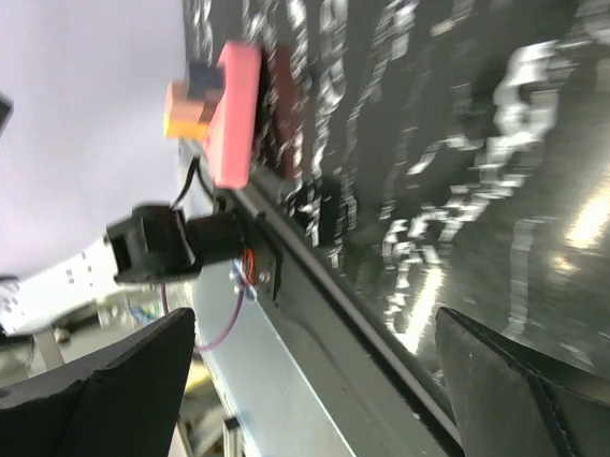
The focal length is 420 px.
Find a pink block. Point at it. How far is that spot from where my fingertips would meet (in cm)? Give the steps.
Where the fingertips would meet: pixel (313, 316), depth ≈ 14.9 cm
Pink block: pixel (227, 144), depth ≈ 41.1 cm
Forward = object depth − fingertip depth = 41.1 − 14.9 = 26.2 cm
Right of the fingertips ≈ -8.8 cm
Down from the fingertips ≈ -13.5 cm
Distance = √(forward² + right² + down²) = √(26.2² + (-8.8)² + (-13.5)²) = 30.8 cm
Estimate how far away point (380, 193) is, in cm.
28.8
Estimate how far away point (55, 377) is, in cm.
8.6
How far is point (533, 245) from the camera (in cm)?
19.8
